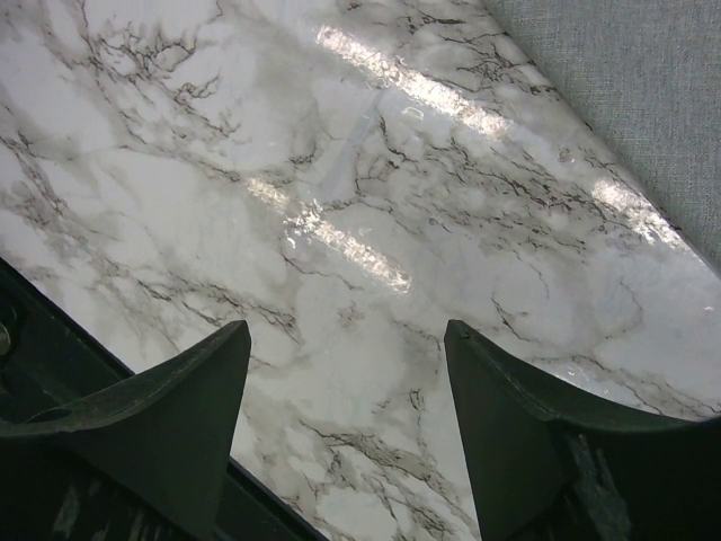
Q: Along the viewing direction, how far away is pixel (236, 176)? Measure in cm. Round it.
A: 27 cm.
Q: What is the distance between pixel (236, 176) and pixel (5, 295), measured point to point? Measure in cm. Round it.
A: 25 cm.
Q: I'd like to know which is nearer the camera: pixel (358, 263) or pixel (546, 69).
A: Pixel (546, 69).
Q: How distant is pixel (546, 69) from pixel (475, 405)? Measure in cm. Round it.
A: 17 cm.
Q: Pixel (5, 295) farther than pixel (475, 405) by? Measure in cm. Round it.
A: 25 cm.
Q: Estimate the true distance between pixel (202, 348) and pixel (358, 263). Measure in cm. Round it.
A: 14 cm.
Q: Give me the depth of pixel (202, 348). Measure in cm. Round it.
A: 12 cm.
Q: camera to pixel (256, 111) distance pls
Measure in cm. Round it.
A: 26 cm.
